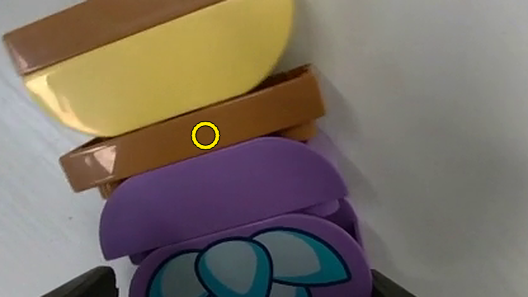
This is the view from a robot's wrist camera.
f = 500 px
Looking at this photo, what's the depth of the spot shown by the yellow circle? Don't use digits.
One hundred twelve millimetres
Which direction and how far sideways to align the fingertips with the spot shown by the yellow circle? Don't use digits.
Left by five millimetres
